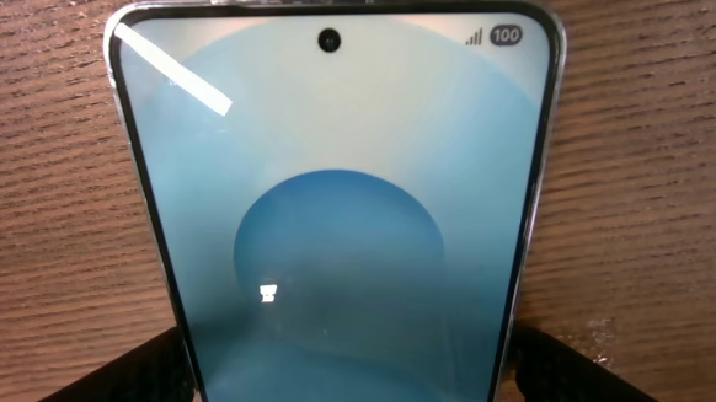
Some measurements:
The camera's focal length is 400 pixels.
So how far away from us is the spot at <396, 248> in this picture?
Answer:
about 7.9 cm
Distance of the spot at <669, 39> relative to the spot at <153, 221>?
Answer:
about 10.1 cm
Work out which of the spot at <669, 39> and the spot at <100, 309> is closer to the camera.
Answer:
the spot at <669, 39>
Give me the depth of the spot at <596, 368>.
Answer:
about 7.3 cm
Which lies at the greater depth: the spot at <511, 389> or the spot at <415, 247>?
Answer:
the spot at <511, 389>
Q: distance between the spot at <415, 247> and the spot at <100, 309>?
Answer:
about 7.6 cm
